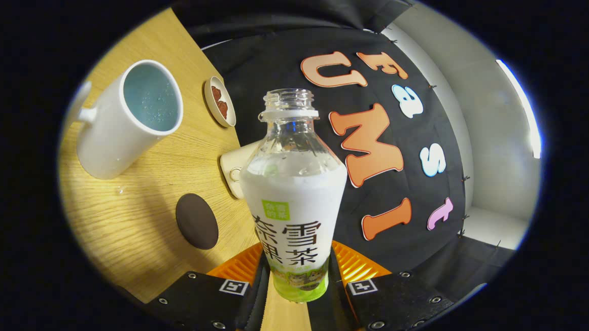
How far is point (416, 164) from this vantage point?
616mm

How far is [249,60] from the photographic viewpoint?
1.987 feet

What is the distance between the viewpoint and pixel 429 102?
2.194 ft

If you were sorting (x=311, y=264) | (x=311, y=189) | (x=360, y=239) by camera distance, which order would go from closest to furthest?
(x=311, y=189) → (x=311, y=264) → (x=360, y=239)

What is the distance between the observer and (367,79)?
0.64m

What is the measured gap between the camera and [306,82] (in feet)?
2.01

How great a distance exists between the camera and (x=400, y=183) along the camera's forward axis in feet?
1.97

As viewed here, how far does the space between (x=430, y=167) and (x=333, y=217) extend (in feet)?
2.79

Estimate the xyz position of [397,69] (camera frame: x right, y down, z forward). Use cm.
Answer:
(59.7, -66.1, 67.1)

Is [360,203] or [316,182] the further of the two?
[360,203]

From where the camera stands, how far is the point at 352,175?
0.59 metres

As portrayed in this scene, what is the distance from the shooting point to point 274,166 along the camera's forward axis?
7.3 cm

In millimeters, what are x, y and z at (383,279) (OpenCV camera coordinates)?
(48, 70, 59)

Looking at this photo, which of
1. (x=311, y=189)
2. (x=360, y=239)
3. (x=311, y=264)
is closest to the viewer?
(x=311, y=189)

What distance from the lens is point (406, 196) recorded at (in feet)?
1.97

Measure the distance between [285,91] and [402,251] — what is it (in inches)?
36.48

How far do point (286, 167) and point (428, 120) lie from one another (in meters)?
0.97

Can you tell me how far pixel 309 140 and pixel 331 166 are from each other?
19 mm

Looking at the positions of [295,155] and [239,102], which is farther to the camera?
[239,102]

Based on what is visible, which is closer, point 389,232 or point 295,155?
point 295,155

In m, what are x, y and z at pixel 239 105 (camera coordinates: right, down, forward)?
(-0.220, -0.276, 0.596)

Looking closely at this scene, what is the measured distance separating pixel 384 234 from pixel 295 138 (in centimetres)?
73.5

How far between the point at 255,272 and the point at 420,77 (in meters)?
1.29
